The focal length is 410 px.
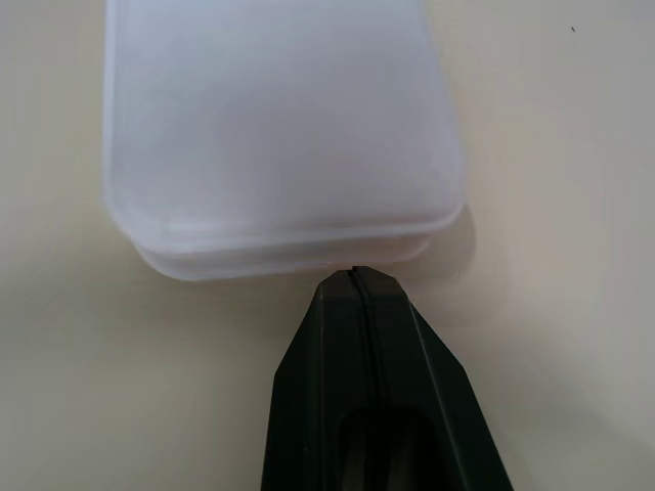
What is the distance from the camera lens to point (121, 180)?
83 mm

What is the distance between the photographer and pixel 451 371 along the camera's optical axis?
62 mm

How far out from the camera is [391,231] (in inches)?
3.48

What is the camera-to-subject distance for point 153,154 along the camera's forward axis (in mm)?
84

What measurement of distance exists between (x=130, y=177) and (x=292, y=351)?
4.9 centimetres

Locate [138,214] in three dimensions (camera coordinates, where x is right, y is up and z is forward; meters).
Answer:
(-0.037, 0.006, 0.081)

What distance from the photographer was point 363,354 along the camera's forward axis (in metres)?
0.062

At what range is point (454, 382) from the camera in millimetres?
61

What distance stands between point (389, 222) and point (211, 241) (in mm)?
37

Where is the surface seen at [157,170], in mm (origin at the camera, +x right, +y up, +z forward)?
(-34, 15, 83)

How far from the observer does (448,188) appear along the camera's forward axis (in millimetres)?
92

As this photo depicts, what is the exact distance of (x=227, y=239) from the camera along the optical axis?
8.1cm

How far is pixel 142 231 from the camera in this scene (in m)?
0.082

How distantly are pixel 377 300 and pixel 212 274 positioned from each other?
0.141ft

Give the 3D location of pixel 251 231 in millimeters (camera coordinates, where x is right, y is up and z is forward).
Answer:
(-14, 3, 81)
